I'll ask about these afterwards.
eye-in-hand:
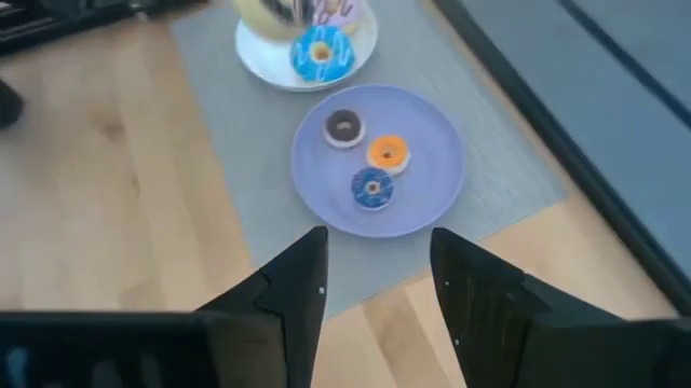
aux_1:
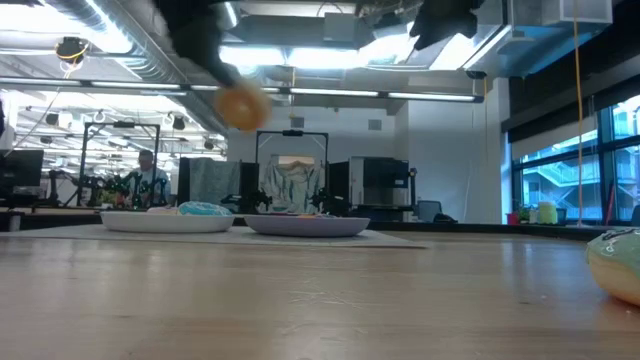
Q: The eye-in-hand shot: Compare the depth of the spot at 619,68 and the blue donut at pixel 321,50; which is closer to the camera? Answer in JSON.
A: {"result": "blue donut at pixel 321,50"}
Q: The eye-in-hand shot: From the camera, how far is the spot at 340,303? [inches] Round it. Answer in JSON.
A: {"result_in": 14}
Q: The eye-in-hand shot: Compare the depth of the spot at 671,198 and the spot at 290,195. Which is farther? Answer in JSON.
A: {"result": "spot at 671,198"}
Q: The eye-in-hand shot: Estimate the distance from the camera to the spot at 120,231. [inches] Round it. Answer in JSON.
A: {"result_in": 16}
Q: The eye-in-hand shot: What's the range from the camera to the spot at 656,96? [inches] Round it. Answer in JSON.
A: {"result_in": 62}
